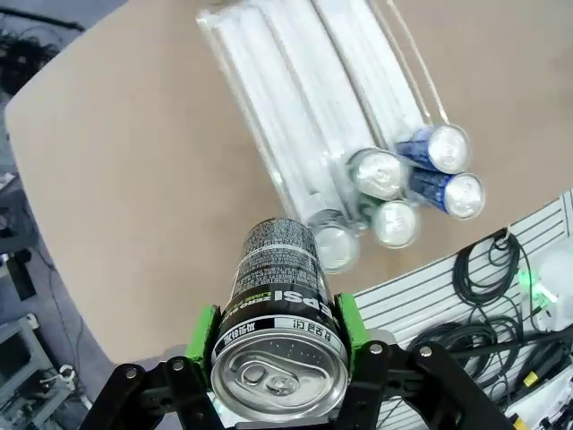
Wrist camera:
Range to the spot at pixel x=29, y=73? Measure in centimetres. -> approx. 128.6 centimetres
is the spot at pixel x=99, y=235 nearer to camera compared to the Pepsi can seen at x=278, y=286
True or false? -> false
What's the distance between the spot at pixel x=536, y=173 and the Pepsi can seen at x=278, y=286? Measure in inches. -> approx. 21.0 inches
